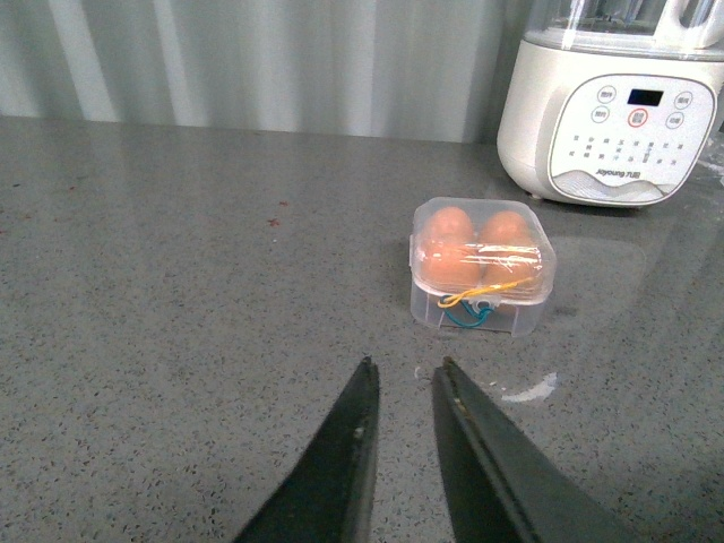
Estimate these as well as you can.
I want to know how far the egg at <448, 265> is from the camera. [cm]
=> 31 cm.
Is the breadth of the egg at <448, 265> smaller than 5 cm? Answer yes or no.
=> Yes.
